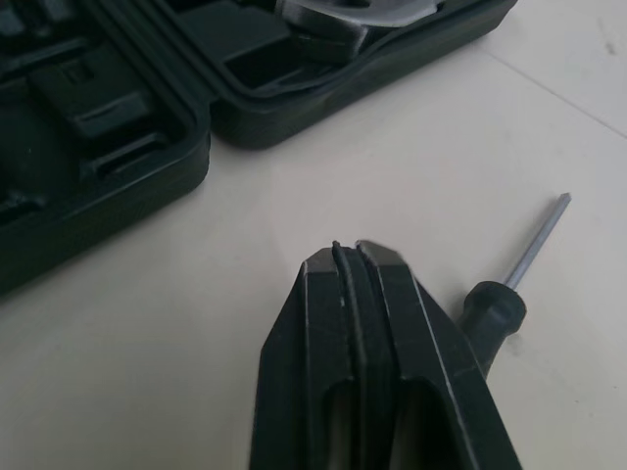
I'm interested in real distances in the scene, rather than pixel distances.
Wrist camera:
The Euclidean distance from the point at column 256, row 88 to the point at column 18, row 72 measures 7.9 cm.
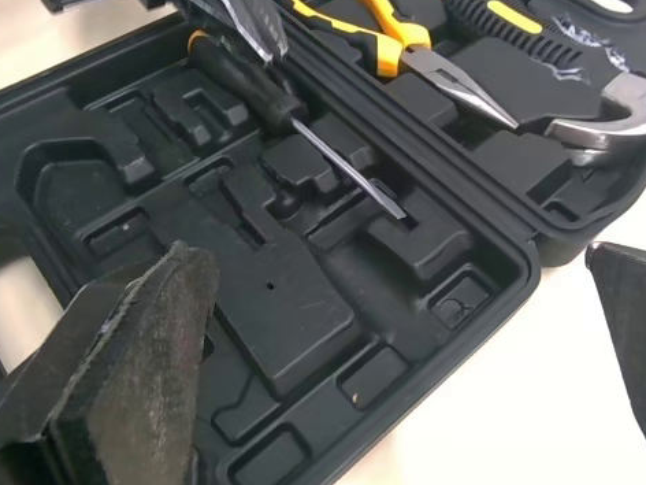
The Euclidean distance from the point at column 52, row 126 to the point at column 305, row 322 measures 14.9 cm.
